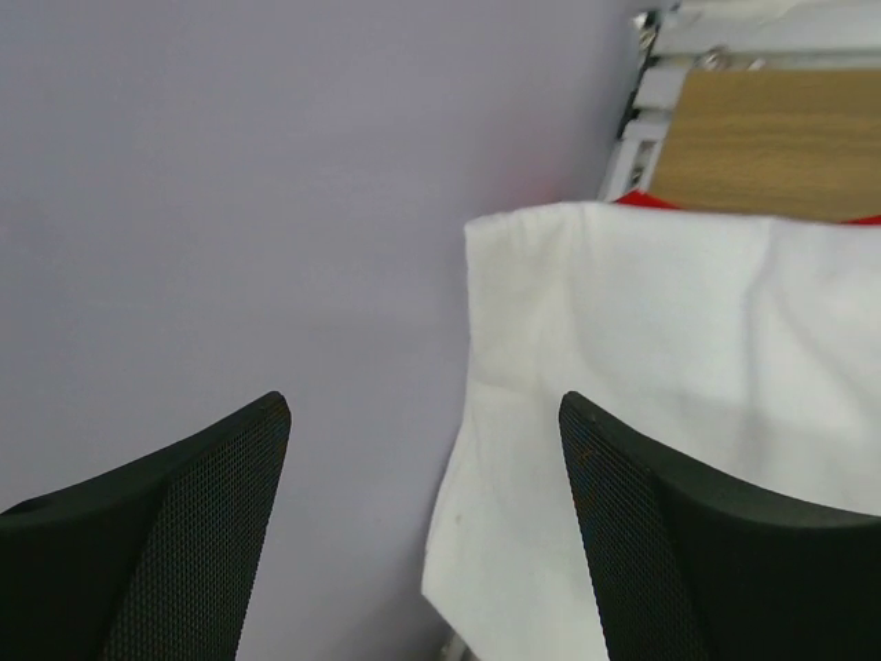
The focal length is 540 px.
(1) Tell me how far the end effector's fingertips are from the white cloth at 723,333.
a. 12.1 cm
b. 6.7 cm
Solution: a
